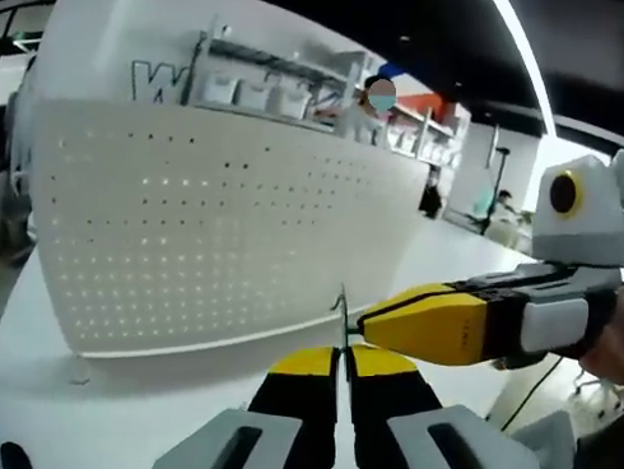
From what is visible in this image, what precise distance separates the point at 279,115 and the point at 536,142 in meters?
4.775

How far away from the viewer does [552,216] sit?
112mm

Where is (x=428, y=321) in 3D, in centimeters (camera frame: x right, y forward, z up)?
(4.2, 8.8, -3.2)

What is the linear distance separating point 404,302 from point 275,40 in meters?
3.161

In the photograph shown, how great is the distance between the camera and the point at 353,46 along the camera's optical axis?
290.0 cm

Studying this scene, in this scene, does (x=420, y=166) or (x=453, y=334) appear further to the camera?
(x=420, y=166)

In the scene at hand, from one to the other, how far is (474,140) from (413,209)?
16.836ft

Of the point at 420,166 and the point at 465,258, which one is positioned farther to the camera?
the point at 465,258

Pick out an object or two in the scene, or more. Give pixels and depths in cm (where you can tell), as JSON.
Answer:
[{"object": "white perforated mounting plate", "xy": [206, 227], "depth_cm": 34.3}, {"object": "white table", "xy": [117, 417]}]

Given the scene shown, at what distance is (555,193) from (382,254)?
19.34 inches

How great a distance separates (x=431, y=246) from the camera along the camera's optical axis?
49.06 inches

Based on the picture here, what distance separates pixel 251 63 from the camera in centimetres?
232.1

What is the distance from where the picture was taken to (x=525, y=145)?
3756 millimetres

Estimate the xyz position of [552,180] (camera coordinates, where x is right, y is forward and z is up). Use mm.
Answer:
(140, 110, 30)

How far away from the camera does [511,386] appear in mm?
390

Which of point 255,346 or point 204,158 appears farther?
point 255,346

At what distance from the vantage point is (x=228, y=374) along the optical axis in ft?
1.244

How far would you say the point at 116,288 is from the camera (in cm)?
29.5
